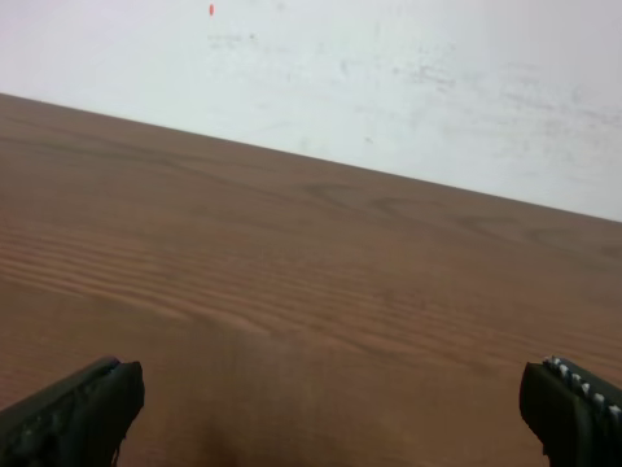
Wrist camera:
What is the direct line distance between the spot at column 384, row 353 and the spot at column 347, row 232?
(A) 8.1cm
(B) 1.9cm
(C) 3.9cm
(D) 16.7cm
D
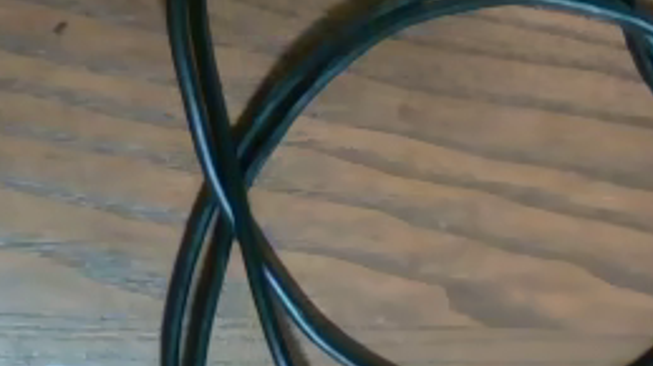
What is the direct line distance between the spot at column 649, row 278 and the spot at column 530, row 152?
(A) 8.1cm
(B) 11.8cm
(C) 5.6cm
(D) 17.1cm
C
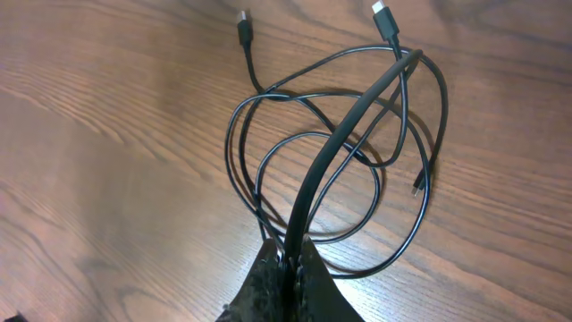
What is the direct line distance between the spot at column 483, row 250 and the spot at column 180, row 122?
(A) 37.9cm
(B) 68.1cm
A
